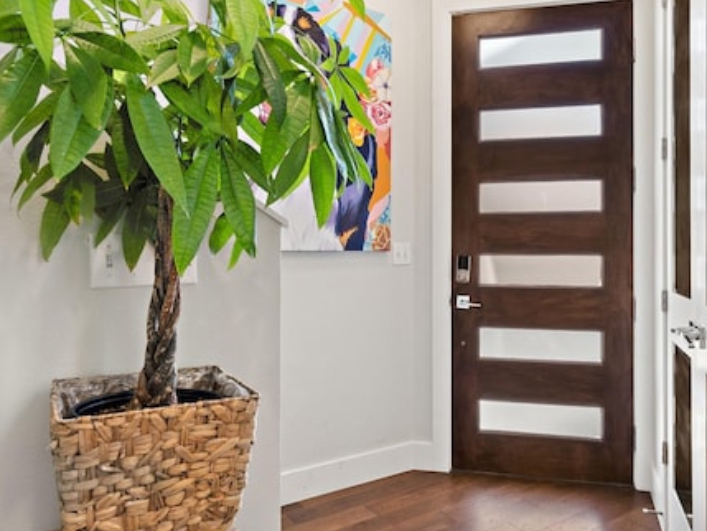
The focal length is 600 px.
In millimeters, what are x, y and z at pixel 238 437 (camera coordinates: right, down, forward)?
(-198, 302, 1097)

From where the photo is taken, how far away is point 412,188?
3066 millimetres

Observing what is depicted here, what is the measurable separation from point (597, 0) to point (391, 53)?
103cm

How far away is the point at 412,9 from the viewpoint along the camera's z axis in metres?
3.05

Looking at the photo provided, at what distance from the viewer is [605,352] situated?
279cm

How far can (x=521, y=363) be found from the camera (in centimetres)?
293

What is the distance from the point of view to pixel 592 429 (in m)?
2.83

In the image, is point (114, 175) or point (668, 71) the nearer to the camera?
point (114, 175)

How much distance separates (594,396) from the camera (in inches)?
111

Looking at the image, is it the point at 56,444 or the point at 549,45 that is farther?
the point at 549,45

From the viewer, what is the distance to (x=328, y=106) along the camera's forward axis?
97 centimetres

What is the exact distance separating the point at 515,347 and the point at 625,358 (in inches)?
20.6

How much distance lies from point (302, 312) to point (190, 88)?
6.43 ft

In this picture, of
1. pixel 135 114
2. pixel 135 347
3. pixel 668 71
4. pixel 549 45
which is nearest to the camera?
pixel 135 114

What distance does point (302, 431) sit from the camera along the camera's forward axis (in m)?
2.81

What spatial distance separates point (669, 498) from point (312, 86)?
212 cm

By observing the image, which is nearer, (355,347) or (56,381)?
(56,381)

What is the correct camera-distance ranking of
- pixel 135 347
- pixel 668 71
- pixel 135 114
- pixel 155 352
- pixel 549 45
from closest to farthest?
pixel 135 114 < pixel 155 352 < pixel 135 347 < pixel 668 71 < pixel 549 45

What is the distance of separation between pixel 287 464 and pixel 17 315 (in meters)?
1.76

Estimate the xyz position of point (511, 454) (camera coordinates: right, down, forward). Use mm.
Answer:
(787, 933, 2944)

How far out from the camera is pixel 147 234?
1.24 meters

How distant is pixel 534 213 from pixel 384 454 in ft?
4.61

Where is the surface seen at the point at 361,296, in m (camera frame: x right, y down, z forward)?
(0.05, 0.15, 2.96)
